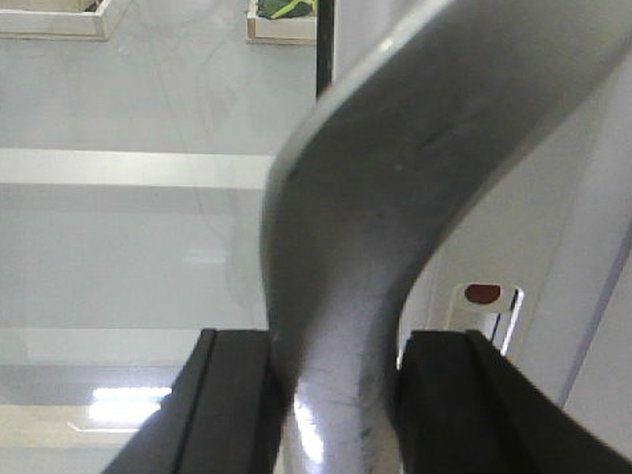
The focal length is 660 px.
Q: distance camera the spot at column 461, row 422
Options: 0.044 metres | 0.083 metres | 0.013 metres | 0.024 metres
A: 0.083 metres
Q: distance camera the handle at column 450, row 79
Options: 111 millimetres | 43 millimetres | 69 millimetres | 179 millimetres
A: 69 millimetres
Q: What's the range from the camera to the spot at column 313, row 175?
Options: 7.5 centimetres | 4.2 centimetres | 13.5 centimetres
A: 7.5 centimetres
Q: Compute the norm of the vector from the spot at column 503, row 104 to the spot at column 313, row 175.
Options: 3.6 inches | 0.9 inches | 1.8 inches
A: 0.9 inches
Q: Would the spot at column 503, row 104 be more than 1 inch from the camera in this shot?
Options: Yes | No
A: Yes
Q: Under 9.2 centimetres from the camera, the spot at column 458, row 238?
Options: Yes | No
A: No
